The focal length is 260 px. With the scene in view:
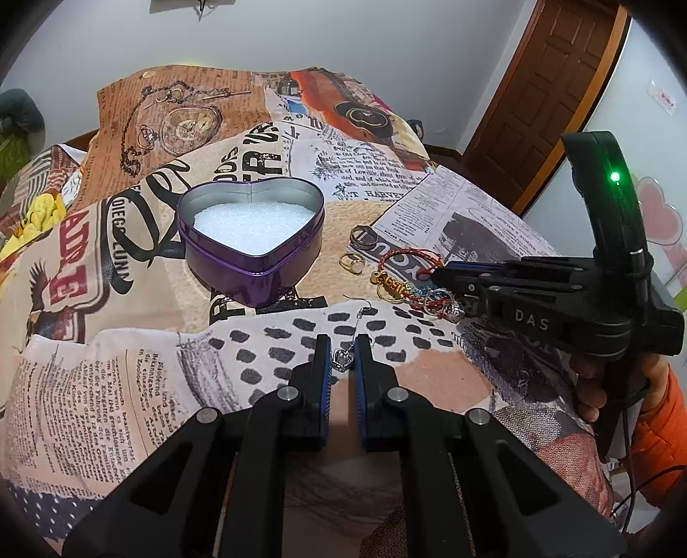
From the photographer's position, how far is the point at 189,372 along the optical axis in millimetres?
103

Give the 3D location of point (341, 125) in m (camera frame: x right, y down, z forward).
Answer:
(-0.007, -0.352, 0.542)

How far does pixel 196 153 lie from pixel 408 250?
0.27 metres

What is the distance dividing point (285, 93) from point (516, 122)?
172.4 cm

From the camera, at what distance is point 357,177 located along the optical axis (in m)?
0.27

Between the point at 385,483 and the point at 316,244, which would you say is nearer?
the point at 385,483

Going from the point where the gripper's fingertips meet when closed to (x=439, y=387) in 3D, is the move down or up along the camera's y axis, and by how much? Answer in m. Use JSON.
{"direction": "down", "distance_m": 0.020}

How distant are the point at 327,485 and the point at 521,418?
10.2 cm

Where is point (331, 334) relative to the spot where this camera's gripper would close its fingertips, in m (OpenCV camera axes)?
(-0.006, -0.004, 0.005)

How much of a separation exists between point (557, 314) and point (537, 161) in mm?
1892

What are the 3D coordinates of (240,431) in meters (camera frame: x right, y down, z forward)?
(-0.030, 0.044, 0.062)

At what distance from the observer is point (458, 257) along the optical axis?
0.21m

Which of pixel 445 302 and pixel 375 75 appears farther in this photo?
pixel 375 75

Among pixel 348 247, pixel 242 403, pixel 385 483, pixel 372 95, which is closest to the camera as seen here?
pixel 385 483

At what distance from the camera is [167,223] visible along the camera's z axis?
0.19 m

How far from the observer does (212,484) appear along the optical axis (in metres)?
0.04

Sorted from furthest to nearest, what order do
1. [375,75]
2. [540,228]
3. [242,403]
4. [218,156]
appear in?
1. [375,75]
2. [540,228]
3. [218,156]
4. [242,403]

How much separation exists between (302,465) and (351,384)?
0.05 meters

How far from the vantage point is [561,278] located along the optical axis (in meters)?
0.14

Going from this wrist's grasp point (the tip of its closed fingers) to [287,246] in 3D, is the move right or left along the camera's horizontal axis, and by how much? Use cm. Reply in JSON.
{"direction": "left", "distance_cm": 2.9}

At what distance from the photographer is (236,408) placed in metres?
0.09

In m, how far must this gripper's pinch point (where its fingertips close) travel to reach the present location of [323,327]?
0.01

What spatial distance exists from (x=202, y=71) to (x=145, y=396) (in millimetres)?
750

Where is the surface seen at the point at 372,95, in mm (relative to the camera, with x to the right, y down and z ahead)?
(84, -533, 642)

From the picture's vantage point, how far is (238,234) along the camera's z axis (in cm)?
14.8

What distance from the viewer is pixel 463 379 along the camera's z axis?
12.2 cm

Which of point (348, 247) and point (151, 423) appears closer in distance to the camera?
point (151, 423)
